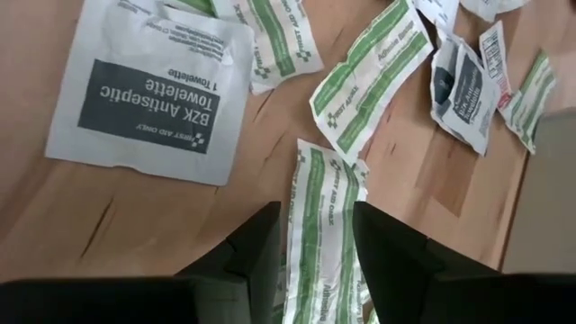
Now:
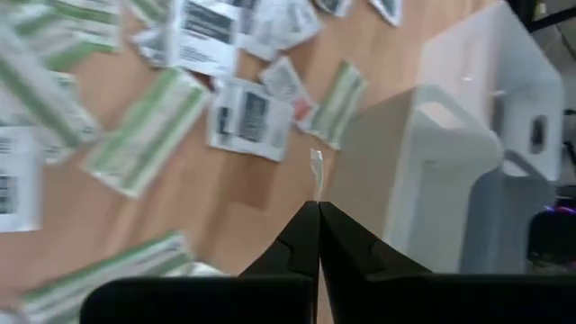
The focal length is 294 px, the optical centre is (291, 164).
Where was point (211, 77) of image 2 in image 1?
[434, 25]
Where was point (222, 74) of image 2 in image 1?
[443, 24]
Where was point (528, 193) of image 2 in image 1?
out of view
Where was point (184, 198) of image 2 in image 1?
[389, 180]
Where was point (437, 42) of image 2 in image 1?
out of view
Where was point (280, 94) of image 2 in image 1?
[489, 68]
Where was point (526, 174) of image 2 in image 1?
out of view
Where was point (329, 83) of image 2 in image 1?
[526, 70]
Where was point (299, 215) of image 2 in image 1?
on the gripper
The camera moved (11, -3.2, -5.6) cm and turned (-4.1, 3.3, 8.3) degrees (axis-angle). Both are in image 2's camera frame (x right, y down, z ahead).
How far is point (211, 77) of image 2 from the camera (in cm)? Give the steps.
Same point in image 1: (434, 25)
Lens distortion: small
With the camera's turn undone = (434, 25) rotated by (4.1, -3.3, -8.3) degrees = (396, -16)
Shift in x = 396 - 211 = 185 px
Pixels from centre = 396 - 291 = 105 px
Depth = (focal length · move right - pixels from centre · move ahead) / shift = (294 · 11 - 105 · (-5.6)) / 185 = (3234 - (-588)) / 185 = 3822 / 185 = 20.7 cm
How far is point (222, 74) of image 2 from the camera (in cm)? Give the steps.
Same point in image 1: (443, 24)
Lens distortion: small
With the camera's turn undone = (443, 24) rotated by (4.1, -3.3, -8.3) degrees = (404, -19)
Shift in x = 404 - 222 = 182 px
Pixels from centre = 404 - 291 = 113 px
Depth = (focal length · move right - pixels from centre · move ahead) / shift = (294 · 11 - 113 · (-5.6)) / 182 = (3234 - (-632.8)) / 182 = 3866.8 / 182 = 21.2 cm
